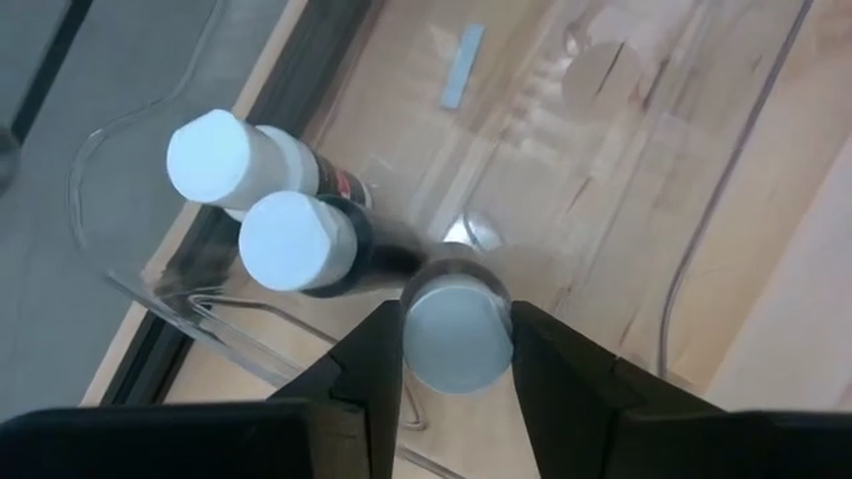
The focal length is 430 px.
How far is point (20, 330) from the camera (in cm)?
123.5
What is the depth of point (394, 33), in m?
0.223
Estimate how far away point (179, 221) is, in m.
0.229
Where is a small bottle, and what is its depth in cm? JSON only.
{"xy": [324, 250], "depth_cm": 10.8}
